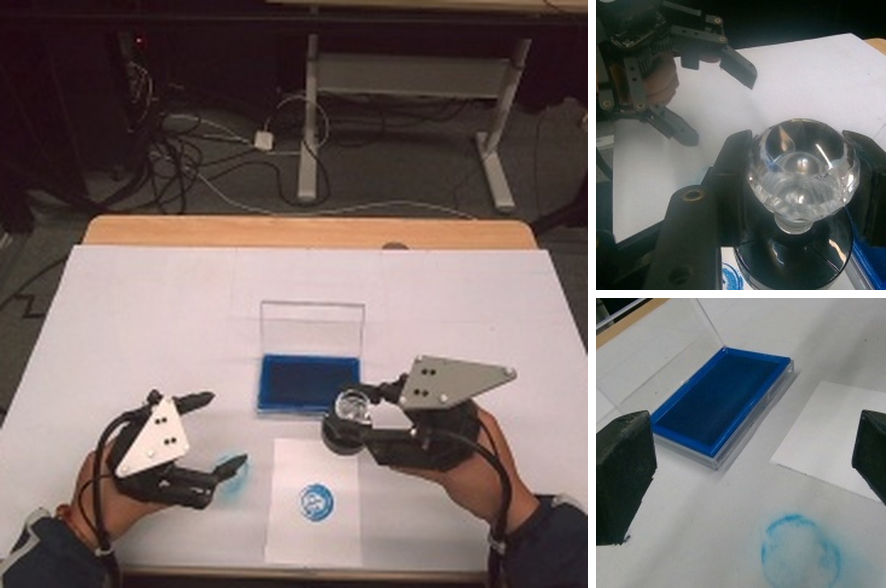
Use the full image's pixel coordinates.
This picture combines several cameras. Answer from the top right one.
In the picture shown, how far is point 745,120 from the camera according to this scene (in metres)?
0.36

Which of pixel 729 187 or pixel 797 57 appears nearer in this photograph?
pixel 729 187

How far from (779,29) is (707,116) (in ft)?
3.04

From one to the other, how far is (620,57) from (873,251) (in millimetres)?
259

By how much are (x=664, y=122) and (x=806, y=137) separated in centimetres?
15.7

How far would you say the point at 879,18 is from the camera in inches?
49.21

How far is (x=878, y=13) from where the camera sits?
1231 millimetres

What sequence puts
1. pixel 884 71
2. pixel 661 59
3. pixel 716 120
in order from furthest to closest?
1. pixel 884 71
2. pixel 716 120
3. pixel 661 59

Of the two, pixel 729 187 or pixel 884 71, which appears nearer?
pixel 729 187

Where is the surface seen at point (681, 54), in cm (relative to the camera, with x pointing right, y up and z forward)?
(-5.4, 8.3, 25.2)

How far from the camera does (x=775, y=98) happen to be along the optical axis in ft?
1.30

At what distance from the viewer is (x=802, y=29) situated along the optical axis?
46.48 inches

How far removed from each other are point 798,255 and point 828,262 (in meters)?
0.01

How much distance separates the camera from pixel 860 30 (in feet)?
4.20

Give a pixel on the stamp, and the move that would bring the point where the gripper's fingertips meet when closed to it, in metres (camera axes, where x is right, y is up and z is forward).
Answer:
(804,166), offset (-0.004, 0.000, -0.033)

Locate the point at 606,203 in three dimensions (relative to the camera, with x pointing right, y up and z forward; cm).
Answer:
(-15.5, -6.8, 32.7)

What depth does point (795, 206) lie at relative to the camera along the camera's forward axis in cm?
7.3

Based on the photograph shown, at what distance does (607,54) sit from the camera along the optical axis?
0.22m
